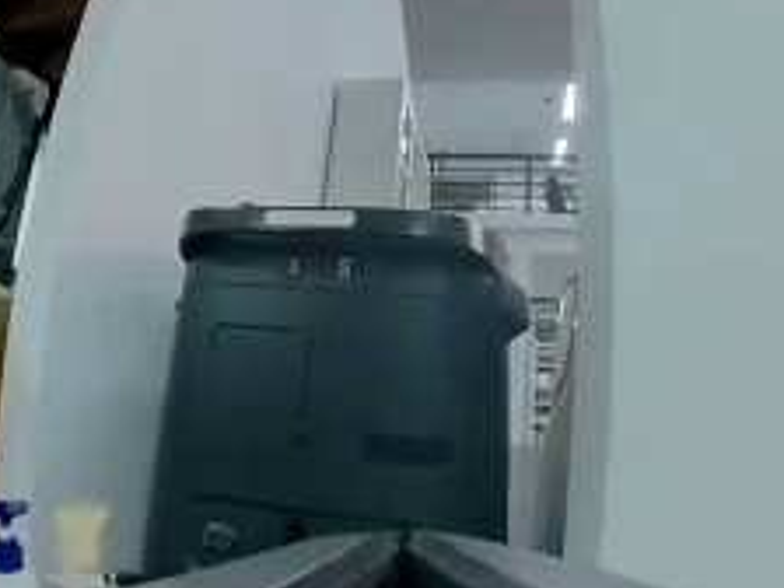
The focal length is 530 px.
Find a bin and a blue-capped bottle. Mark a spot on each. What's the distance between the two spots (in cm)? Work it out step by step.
Bin: at (327, 383), depth ≈ 73.3 cm
Blue-capped bottle: at (1, 554), depth ≈ 35.1 cm
Offset across the image ≈ 24.4 cm
Depth offset = 73.3 - 35.1 = 38.2 cm
Total distance = sqrt(offset across the image^2 + depth offset^2) = sqrt(24.4^2 + 38.2^2) = 45.3 cm
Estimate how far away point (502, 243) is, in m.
0.819
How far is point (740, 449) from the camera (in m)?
0.342
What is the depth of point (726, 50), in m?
0.396
